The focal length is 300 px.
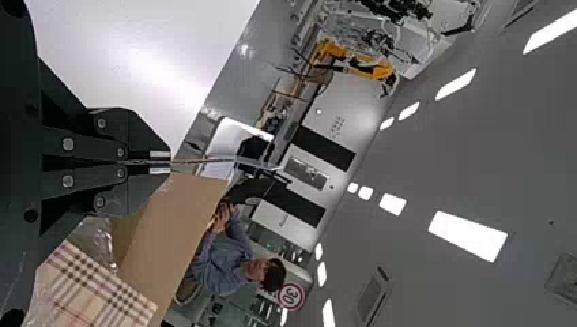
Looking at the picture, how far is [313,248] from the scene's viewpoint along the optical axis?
28.091 feet

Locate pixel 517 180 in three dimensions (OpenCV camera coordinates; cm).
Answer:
(206.3, 16.7, 263.3)

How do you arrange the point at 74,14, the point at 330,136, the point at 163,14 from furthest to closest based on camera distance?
the point at 330,136, the point at 163,14, the point at 74,14

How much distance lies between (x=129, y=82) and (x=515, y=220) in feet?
9.832

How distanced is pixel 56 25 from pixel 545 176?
123.09 inches

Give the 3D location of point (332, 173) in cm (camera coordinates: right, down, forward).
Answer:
(124.4, 33.5, 842.8)

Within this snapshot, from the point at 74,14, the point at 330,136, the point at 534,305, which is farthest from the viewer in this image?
the point at 330,136

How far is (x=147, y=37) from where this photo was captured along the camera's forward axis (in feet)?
1.172

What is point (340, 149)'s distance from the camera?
27.400 feet

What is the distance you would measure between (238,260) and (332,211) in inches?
265.88

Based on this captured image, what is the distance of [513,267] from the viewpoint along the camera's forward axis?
219.1 centimetres

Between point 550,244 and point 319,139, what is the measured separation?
21.089 ft

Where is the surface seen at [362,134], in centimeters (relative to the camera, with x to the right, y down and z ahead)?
(208.8, -79.0, 837.5)

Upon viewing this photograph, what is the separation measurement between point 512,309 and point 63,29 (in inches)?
107.97

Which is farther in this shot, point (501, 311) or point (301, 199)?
point (301, 199)

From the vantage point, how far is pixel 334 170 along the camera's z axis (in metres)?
8.431

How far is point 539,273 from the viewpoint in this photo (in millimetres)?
1987

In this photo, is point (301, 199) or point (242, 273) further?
point (301, 199)

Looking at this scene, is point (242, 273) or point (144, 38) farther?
point (242, 273)

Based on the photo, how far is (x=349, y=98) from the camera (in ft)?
26.925

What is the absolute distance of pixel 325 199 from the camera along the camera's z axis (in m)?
8.486

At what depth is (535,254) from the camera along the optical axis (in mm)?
2090

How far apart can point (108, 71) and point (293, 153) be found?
7.953 m
